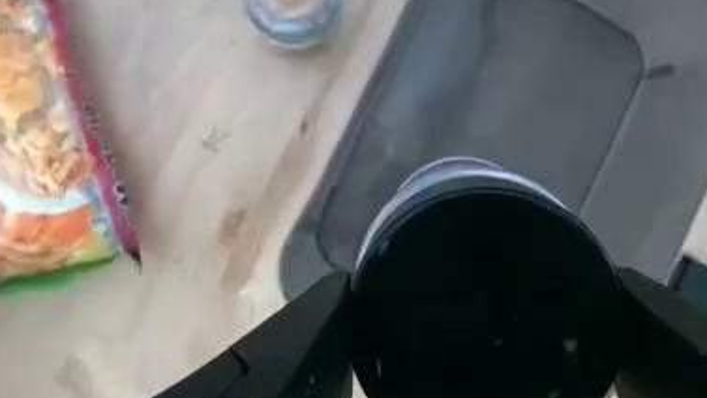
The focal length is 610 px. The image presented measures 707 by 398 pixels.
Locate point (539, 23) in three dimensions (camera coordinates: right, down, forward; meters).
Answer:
(0.093, -0.088, 0.294)

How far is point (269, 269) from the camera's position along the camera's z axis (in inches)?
11.79

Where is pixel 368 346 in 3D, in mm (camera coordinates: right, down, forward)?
(3, 23, 95)

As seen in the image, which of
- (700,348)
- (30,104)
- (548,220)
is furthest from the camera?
(30,104)

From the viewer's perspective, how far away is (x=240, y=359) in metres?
0.074

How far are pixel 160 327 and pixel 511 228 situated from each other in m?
0.244

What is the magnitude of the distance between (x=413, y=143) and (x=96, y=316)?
0.170 m

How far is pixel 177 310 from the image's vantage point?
30.0 centimetres

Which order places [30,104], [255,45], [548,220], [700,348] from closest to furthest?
[700,348], [548,220], [30,104], [255,45]

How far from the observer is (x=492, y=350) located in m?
0.092

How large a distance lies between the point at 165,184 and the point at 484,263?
0.230 m

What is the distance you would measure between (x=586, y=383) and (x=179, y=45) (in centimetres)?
25.2

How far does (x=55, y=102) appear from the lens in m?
0.259

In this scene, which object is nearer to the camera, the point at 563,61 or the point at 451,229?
the point at 451,229

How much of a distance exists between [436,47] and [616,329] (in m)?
0.224

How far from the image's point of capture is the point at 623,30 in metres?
0.296

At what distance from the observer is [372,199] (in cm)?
29.8

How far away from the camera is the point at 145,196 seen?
0.969 feet

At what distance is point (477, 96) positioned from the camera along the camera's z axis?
0.969 feet

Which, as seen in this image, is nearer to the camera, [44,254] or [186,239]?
[44,254]

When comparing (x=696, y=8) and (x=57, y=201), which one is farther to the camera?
(x=696, y=8)

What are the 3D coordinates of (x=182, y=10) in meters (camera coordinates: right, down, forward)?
(-0.078, -0.088, 0.290)
